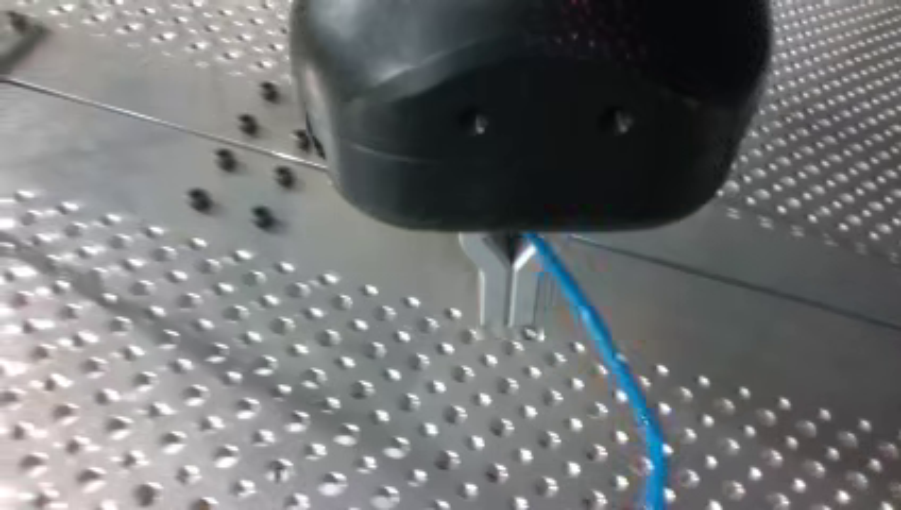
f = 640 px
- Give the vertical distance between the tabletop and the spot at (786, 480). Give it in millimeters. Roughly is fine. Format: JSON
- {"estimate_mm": 0}
